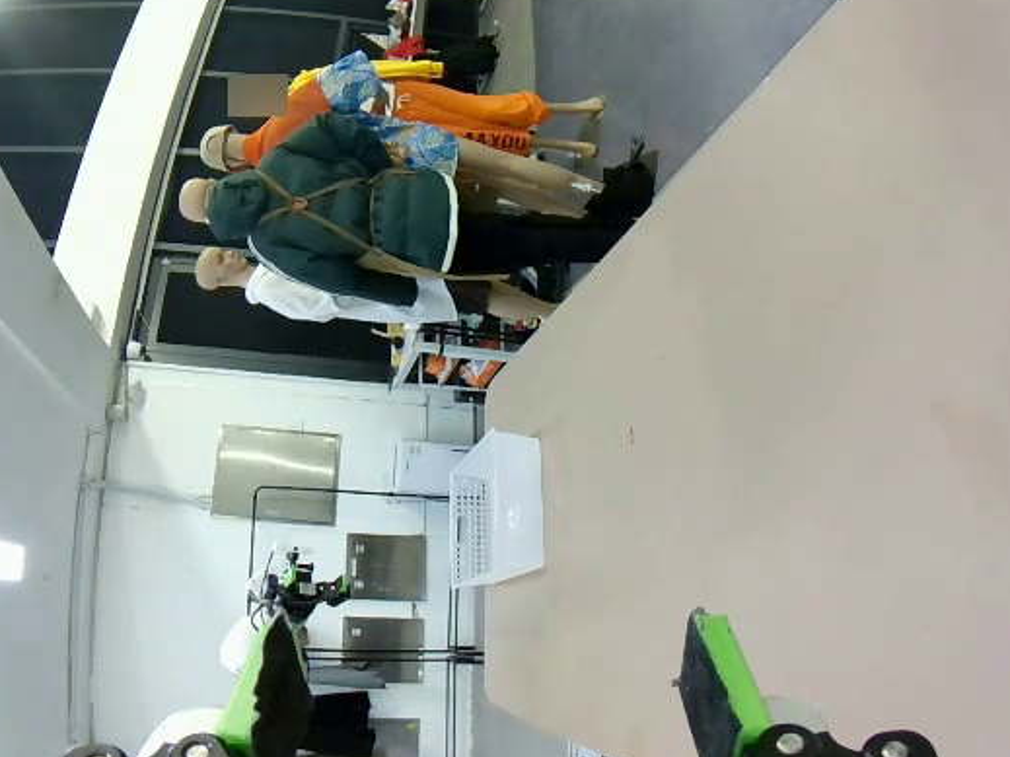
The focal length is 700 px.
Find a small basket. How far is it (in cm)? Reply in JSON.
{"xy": [493, 483], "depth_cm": 111.2}
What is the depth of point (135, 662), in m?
3.699
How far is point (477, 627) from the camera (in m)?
4.277
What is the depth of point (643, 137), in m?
2.543
